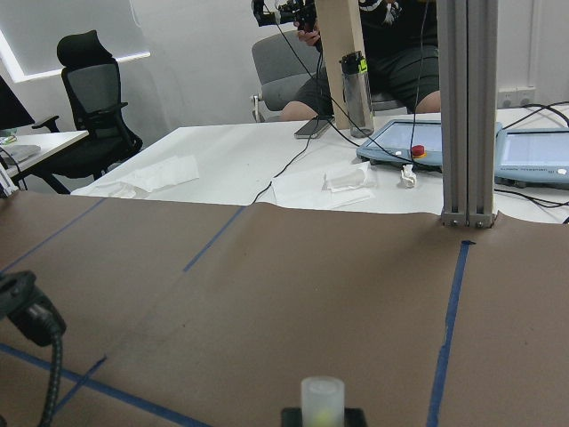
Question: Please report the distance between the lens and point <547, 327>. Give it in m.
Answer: Roughly 0.424 m from the viewpoint.

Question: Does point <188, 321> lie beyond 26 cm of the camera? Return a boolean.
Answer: True

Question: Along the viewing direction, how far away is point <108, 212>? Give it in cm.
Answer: It's roughly 91.6 cm from the lens.

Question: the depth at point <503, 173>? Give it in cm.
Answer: Estimated at 81.9 cm.

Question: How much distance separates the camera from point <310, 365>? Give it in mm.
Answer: Looks like 453 mm.

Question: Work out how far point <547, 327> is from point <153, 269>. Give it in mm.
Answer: 557 mm

